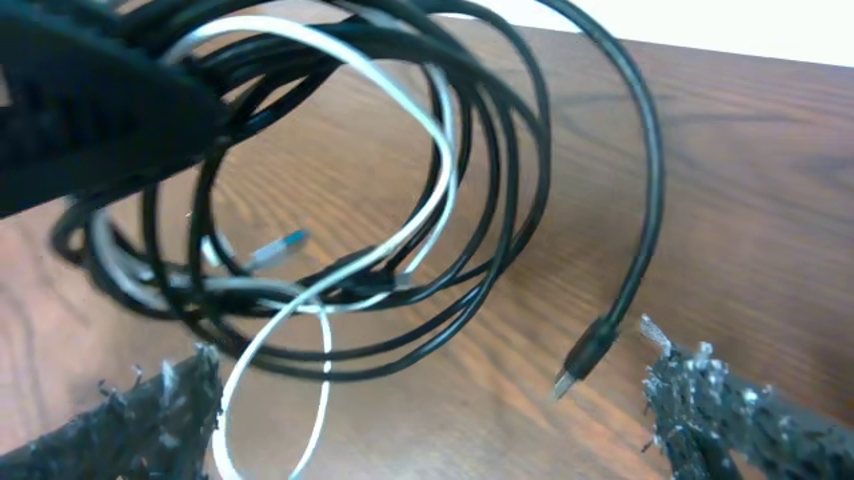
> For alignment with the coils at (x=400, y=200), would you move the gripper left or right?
left
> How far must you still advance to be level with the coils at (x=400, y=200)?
about 0.307 m
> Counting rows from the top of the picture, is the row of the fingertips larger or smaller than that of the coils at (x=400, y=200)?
larger
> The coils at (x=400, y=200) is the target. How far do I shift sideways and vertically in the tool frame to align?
left by 0.022 m; down by 0.064 m
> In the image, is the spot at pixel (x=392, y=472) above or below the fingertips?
below
